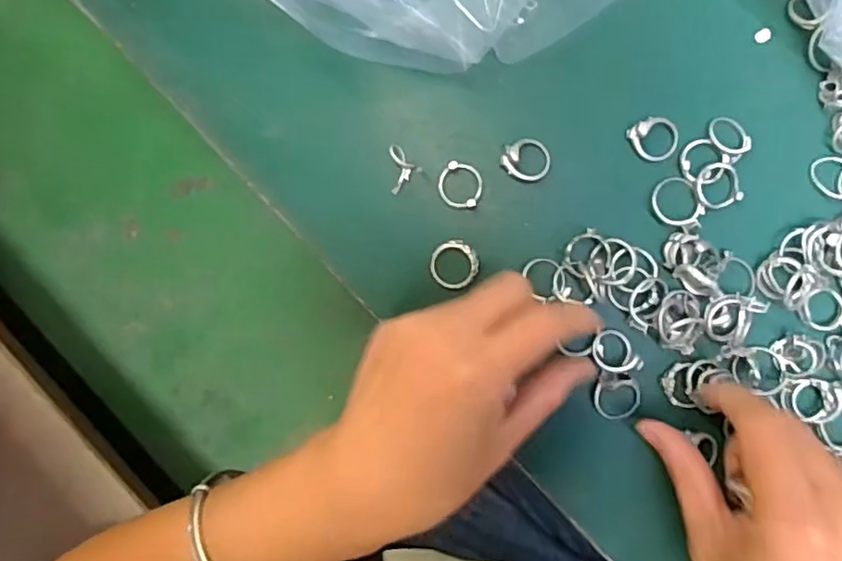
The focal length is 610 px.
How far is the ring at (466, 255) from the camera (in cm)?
28.9
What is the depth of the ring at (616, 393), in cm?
28.2
